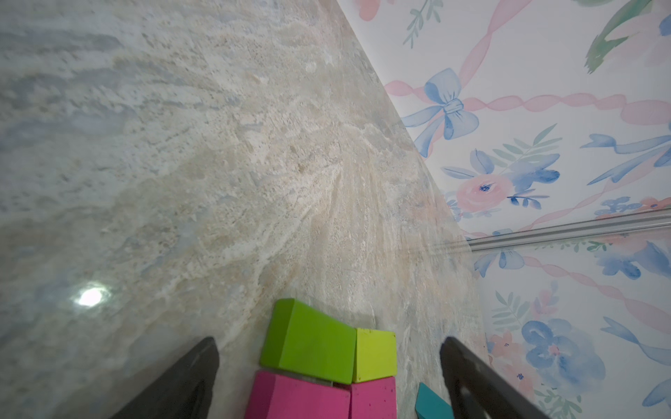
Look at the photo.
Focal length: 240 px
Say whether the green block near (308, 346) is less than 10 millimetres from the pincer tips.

Nope.

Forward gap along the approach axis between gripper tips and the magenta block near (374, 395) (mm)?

26

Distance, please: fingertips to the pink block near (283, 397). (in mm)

34

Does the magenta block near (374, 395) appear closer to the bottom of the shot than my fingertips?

Yep.

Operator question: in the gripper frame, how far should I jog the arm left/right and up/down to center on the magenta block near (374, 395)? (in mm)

right: 29; down: 83

